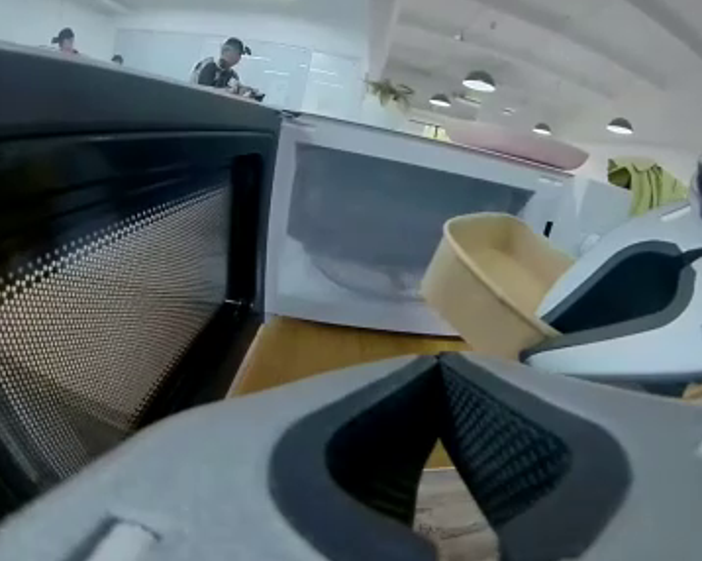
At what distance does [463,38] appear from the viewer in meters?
3.639

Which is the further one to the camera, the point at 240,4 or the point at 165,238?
the point at 240,4

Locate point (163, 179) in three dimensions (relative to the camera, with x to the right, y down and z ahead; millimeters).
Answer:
(-98, -46, 142)

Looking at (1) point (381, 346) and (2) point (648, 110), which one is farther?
(2) point (648, 110)

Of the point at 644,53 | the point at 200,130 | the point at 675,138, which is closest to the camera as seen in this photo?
the point at 200,130

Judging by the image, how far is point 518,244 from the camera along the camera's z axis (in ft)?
0.856

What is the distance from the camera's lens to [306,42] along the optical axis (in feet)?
12.947

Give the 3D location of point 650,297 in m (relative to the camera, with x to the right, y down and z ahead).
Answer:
(0.144, 0.018, 0.101)

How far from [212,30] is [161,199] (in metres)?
5.856

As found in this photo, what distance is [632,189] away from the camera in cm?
76.3

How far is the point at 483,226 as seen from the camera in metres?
0.241

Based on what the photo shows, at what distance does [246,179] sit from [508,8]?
4.817 metres

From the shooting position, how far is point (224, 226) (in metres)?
0.253

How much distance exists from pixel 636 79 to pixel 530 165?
19.953 feet

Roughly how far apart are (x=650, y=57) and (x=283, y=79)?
605.2 cm

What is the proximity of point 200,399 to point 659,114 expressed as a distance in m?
6.474

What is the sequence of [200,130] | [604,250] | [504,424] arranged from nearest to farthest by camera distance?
[504,424] → [604,250] → [200,130]

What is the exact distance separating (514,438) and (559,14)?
4926 millimetres

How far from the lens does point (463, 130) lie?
0.344 m

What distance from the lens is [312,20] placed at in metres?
3.639

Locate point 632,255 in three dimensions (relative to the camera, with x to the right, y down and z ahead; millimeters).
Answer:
(129, -4, 98)

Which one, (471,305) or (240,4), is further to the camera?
(240,4)

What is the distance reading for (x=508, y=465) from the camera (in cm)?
7.0
